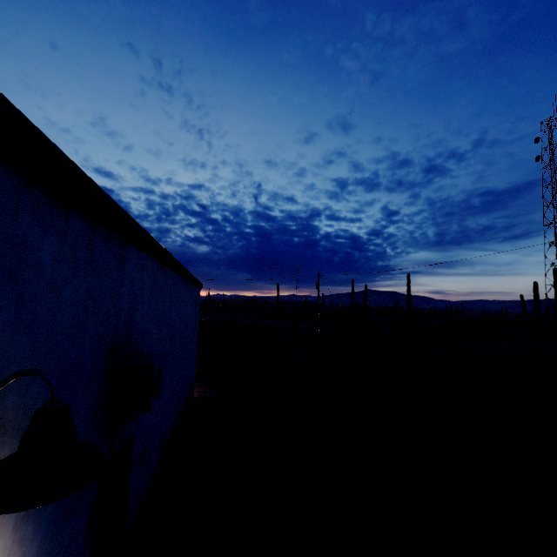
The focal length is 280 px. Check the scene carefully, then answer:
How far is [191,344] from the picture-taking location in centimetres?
1033

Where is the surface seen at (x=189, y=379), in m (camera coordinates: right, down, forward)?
(-3.33, 3.78, 10.38)

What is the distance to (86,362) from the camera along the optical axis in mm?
2555

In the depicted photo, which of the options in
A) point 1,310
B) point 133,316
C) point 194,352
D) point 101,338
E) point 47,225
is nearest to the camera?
point 1,310

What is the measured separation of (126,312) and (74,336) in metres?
1.20

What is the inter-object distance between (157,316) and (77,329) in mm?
2807

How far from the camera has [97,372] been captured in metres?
2.79

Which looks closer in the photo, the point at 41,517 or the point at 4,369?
the point at 4,369

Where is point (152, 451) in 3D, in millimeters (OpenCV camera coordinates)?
(-2381, 3271, 5273)

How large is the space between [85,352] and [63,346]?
0.39 m

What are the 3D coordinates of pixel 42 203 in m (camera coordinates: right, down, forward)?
(-1.57, -0.50, 1.84)

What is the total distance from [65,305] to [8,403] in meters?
0.75

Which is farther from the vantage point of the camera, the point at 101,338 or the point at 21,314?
the point at 101,338

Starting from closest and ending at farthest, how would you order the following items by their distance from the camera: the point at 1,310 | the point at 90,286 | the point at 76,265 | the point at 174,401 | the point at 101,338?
the point at 1,310 → the point at 76,265 → the point at 90,286 → the point at 101,338 → the point at 174,401

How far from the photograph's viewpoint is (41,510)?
2008mm

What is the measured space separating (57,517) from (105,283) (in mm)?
1960

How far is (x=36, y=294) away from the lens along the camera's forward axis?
183 cm

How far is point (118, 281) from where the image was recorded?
10.5 feet

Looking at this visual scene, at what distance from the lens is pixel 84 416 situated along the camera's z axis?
8.45ft

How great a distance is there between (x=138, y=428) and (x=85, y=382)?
2241 mm

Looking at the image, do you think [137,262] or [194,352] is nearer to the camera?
[137,262]

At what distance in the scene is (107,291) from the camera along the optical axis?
2.92m

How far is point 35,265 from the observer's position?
1811 millimetres
